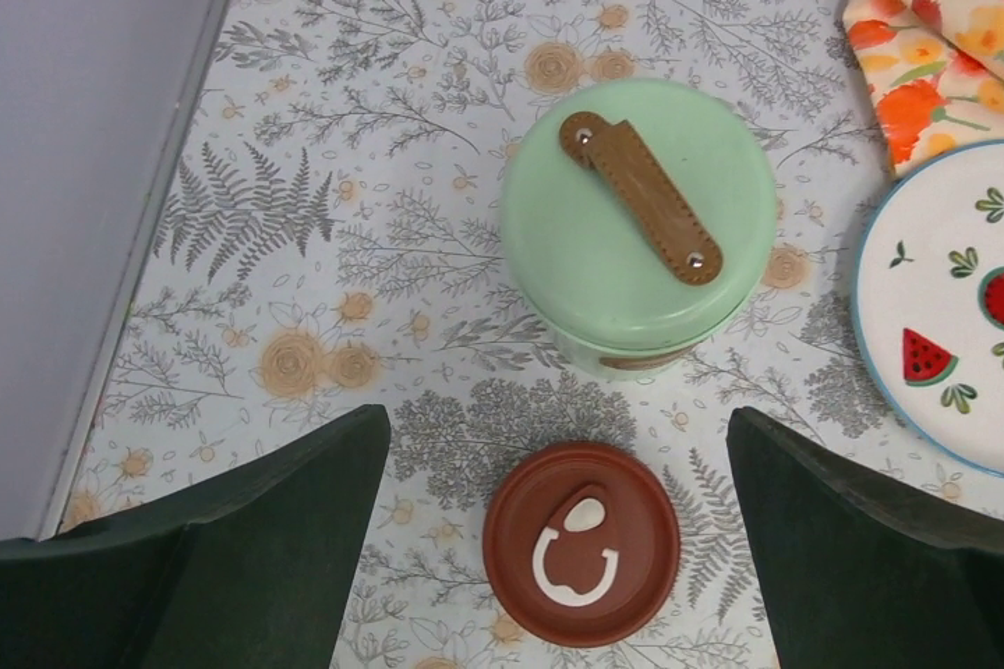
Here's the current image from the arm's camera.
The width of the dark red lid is 11.1 cm.
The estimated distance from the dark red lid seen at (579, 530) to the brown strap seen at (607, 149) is 21.7 cm.
